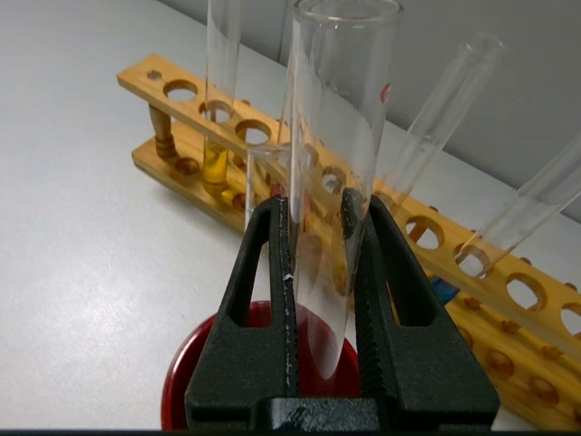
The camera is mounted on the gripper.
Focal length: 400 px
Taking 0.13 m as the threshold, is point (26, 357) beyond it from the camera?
Yes.
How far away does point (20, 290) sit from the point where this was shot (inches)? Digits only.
9.6
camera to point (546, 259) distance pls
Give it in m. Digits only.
0.341
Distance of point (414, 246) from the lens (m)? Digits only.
0.212
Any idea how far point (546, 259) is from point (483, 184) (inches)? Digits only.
3.5
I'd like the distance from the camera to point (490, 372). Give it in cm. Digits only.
25.3
